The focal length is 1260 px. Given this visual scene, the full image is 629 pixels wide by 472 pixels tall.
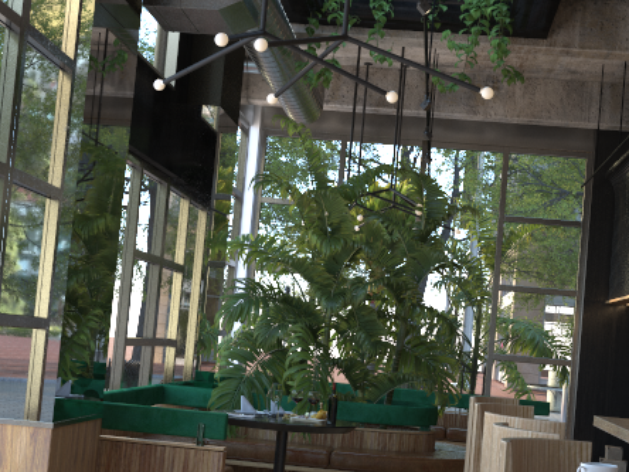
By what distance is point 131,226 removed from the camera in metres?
9.86

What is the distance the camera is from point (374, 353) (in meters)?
10.5

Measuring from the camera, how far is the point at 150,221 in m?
10.6

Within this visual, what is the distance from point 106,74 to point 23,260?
1217mm

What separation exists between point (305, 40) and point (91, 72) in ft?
5.21

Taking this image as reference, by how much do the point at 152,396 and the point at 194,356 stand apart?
0.67 m

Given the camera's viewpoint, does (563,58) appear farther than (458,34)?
Yes

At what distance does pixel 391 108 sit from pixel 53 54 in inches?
300

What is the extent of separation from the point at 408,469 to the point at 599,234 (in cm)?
548

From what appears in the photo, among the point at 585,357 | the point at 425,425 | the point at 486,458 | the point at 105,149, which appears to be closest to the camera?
the point at 486,458

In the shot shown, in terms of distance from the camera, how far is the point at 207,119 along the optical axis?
10.9m

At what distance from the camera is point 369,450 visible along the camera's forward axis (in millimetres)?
10341

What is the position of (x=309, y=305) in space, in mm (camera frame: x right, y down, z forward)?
(-46, 633, 11443)

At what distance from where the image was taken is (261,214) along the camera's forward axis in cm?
1513

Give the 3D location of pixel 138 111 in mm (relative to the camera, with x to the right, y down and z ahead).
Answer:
(-1303, -917, 9286)

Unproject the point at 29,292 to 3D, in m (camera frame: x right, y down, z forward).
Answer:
(-1.56, 0.31, 6.85)

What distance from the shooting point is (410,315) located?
11265 millimetres

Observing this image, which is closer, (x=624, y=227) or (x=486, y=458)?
(x=486, y=458)

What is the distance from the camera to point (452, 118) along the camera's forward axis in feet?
47.2

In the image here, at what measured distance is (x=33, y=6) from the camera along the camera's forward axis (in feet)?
22.9

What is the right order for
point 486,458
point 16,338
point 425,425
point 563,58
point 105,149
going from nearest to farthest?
point 486,458
point 16,338
point 105,149
point 425,425
point 563,58

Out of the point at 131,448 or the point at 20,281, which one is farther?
the point at 131,448

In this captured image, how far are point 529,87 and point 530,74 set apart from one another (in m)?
0.19
